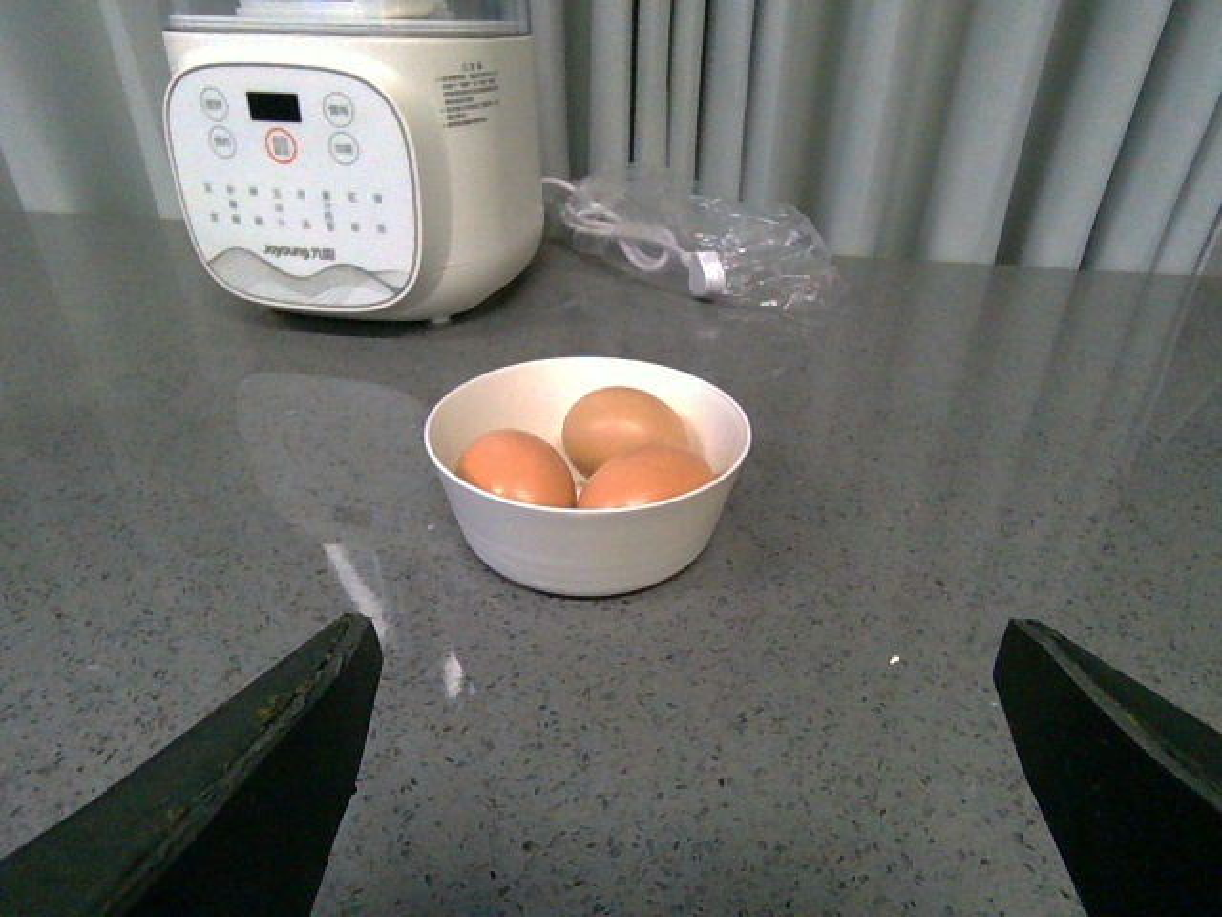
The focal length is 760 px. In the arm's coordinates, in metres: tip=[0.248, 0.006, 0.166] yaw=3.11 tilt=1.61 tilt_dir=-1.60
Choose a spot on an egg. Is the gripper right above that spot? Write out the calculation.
Egg: at (520, 467)
Spot straight below the gripper: below the image
Gap right in the image ≈ -0.042 m
Gap up in the image ≈ 0.158 m
Image right, in the arm's axes = (cos(yaw), sin(yaw)) = (cos(3.11), sin(3.11)) = (-1.000, 0.032)
Image up, in the arm's axes = (-sin(yaw), cos(yaw)) = (-0.032, -1.000)
Move = gap right × image right + gap up × image up = -0.042 × (-1.000, 0.032) + 0.158 × (-0.032, -1.000) = (0.037, -0.159) m
Target = tip + move = (0.248, 0.006) + (0.037, -0.159) = (0.285, -0.153) m
Length of the move = √(0.037² + (-0.159)²) = 0.163 m
Lined up (within 0.02 m)? 0.163 ≥ 0.02, so no
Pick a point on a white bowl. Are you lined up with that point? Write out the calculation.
White bowl: at (566, 553)
Spot straight below the gripper: below the image
Gap right in the image ≈ -0.025 m
Gap up in the image ≈ 0.127 m
Image right, in the arm's axes = (cos(yaw), sin(yaw)) = (cos(3.11), sin(3.11)) = (-1.000, 0.032)
Image up, in the arm's axes = (-sin(yaw), cos(yaw)) = (-0.032, -1.000)
Move = gap right × image right + gap up × image up = -0.025 × (-1.000, 0.032) + 0.127 × (-0.032, -1.000) = (0.021, -0.128) m
Target = tip + move = (0.248, 0.006) + (0.021, -0.128) = (0.269, -0.122) m
Length of the move = √(0.021² + (-0.128)²) = 0.130 m
Lined up (within 0.02 m)? 0.130 ≥ 0.02, so no
